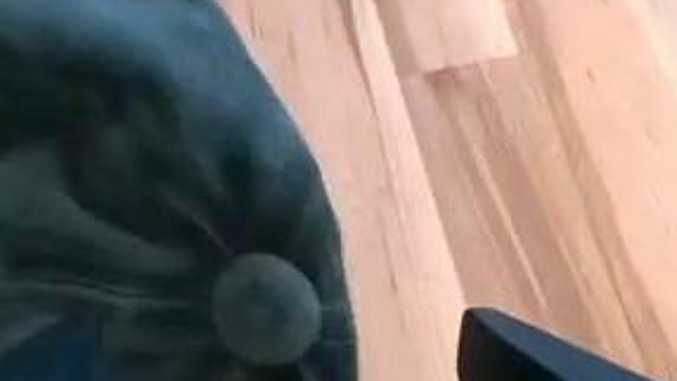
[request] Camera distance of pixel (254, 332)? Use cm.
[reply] In this image, the depth of pixel (254, 332) is roughly 11.1 centimeters.
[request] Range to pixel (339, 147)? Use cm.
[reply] In this image, the depth of pixel (339, 147) is roughly 26.5 centimeters.
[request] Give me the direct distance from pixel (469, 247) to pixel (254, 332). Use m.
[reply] As the crow flies, pixel (469, 247) to pixel (254, 332) is 0.147 meters.
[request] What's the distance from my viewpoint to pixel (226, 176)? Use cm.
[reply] In camera coordinates, pixel (226, 176) has a depth of 11.3 centimeters.
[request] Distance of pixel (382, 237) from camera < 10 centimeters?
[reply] No
